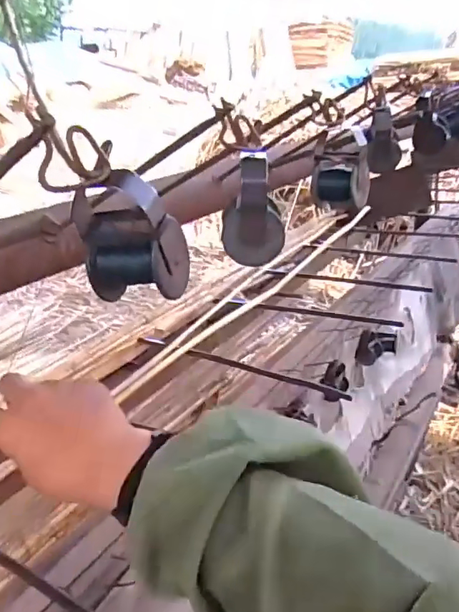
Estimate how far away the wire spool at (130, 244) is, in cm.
30.0
